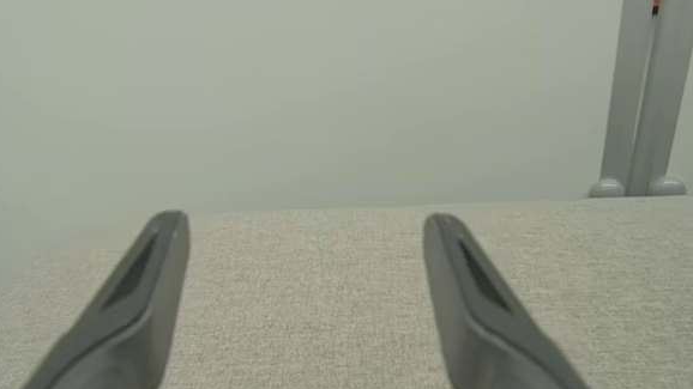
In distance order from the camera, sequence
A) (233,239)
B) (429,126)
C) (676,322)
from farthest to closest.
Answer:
(429,126) > (233,239) > (676,322)

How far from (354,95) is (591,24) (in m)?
0.262

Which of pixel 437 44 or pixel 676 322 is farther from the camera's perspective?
pixel 437 44

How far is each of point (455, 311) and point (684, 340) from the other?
0.245 meters

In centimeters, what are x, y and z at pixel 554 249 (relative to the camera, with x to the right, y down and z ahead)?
(12.3, 3.3, 36.6)

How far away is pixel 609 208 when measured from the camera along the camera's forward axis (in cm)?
42.1

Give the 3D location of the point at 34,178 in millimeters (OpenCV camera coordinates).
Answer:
(-435, -23, 779)

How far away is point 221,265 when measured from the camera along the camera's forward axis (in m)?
0.379

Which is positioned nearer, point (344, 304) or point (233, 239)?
point (344, 304)

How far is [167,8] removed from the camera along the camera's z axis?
0.664 m

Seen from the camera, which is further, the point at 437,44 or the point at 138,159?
the point at 138,159

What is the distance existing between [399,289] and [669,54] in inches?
19.63

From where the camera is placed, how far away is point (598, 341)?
0.288 metres

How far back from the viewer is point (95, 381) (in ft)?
0.232

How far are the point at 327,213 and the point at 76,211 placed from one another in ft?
1.674

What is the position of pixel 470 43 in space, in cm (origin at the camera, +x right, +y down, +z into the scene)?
(13.5, -16.8, 67.1)

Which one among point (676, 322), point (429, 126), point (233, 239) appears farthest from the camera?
point (429, 126)

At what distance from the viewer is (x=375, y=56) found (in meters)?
0.682

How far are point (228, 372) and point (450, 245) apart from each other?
21.7 centimetres

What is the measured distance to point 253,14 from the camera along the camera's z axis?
2.183 ft

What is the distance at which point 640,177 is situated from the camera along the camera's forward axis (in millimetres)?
738

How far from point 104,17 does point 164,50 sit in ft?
0.263

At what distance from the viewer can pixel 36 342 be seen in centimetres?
32.7
